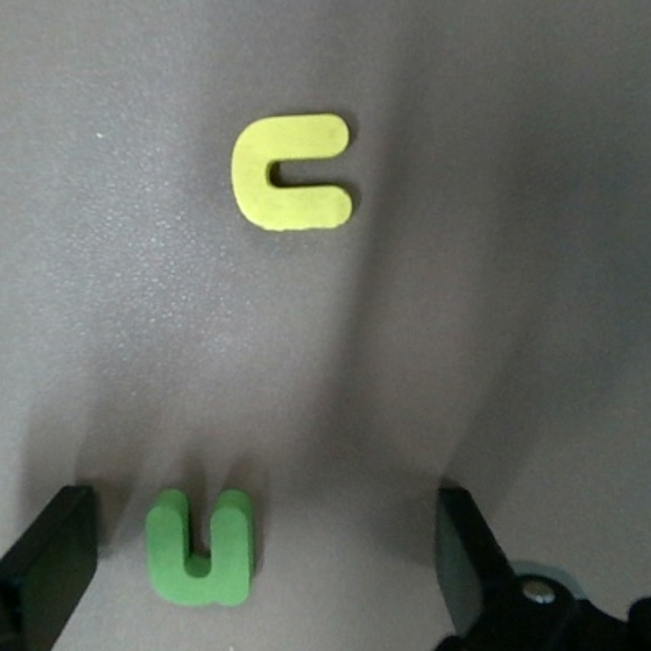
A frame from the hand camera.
The distance from the gripper fingertips to the yellow arch letter is what?
[a] 13.8 cm
[b] 9.5 cm
[c] 4.5 cm
[d] 6.5 cm
[b]
